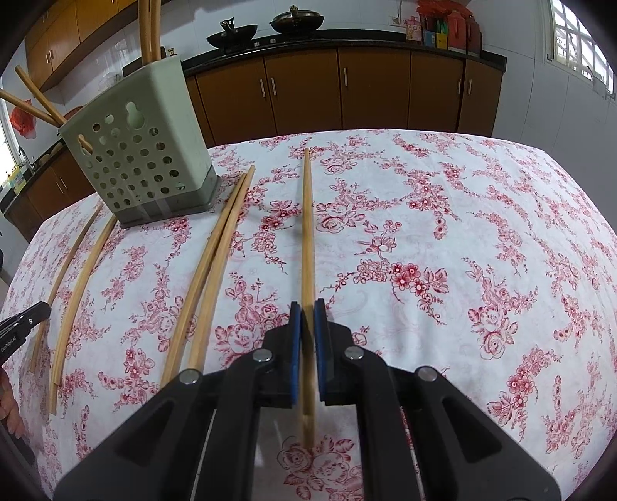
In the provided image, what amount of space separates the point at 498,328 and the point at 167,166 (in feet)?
0.89

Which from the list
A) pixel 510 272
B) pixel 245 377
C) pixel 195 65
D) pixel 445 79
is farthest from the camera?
pixel 195 65

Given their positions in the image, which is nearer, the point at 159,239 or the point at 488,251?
the point at 488,251

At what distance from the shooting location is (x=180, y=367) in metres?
0.11

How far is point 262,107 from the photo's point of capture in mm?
1114

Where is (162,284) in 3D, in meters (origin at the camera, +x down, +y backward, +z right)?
(0.025, -0.155, -0.111)

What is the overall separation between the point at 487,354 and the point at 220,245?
7.69 inches

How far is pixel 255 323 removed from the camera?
0.13 metres

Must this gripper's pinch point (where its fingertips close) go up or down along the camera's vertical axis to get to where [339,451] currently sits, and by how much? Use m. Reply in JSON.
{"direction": "down", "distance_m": 0.058}

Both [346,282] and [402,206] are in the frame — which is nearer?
[346,282]

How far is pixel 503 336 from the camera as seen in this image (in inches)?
3.99

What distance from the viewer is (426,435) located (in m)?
0.05

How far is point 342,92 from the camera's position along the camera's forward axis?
1073 mm

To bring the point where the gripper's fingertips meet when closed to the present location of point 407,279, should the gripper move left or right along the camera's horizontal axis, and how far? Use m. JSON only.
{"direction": "right", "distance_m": 0.062}

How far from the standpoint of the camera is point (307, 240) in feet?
0.54

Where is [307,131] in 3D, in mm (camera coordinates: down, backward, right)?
(-697, -1255, -1)

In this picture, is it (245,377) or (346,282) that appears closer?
(245,377)

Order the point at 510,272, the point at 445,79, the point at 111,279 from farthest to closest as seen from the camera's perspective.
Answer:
the point at 445,79 > the point at 111,279 > the point at 510,272

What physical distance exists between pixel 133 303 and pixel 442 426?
200 millimetres

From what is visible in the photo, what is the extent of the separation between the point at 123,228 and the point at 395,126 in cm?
146.7

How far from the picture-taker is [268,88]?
1.03 metres

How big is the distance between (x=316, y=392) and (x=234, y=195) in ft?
0.58

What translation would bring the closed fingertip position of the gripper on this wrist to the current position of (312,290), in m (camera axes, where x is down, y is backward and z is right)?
(-0.013, -0.009, 0.002)

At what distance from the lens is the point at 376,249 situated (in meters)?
0.16

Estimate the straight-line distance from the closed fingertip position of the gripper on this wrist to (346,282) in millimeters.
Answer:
31

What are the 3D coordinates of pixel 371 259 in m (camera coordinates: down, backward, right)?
(0.005, -0.152, 0.042)

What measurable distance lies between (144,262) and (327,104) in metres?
1.29
